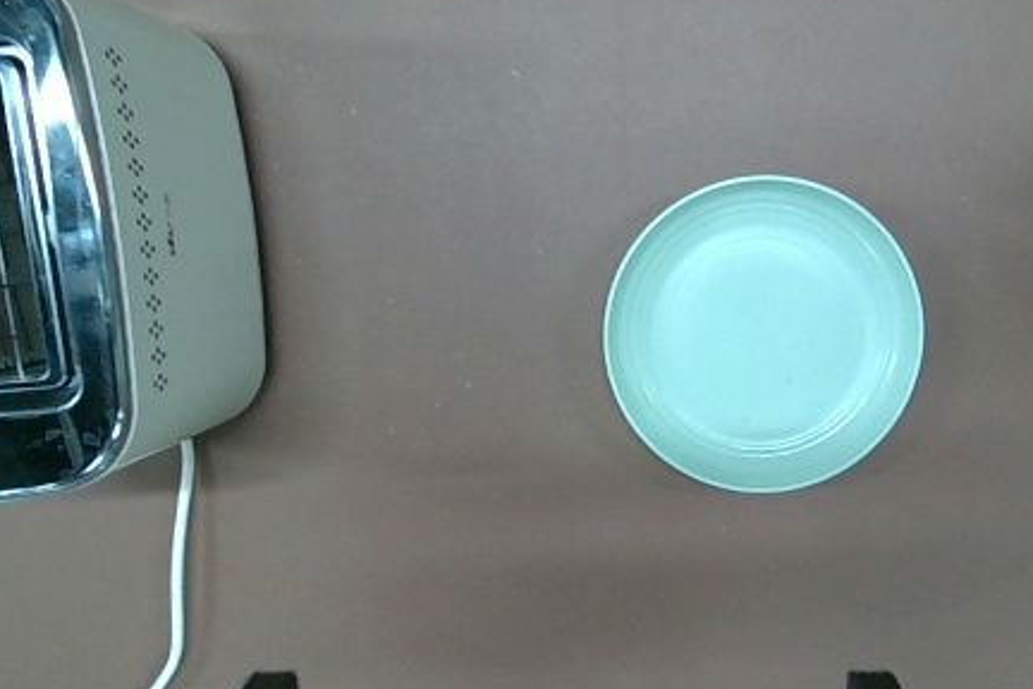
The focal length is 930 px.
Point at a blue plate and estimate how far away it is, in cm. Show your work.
Position in the image: (761, 312)
Opposite edges: (603, 334), (921, 334)
Size in the image = 921 - 603 = 318 px
True size ≈ 20.0 cm
Distance = focal length * true size / size in the image = 930 * 20.0 / 318 = 58.5 cm
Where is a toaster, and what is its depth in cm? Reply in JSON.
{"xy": [60, 125], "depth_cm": 41.1}
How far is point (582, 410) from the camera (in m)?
0.609
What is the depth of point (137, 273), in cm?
44.1
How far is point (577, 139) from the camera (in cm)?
58.8
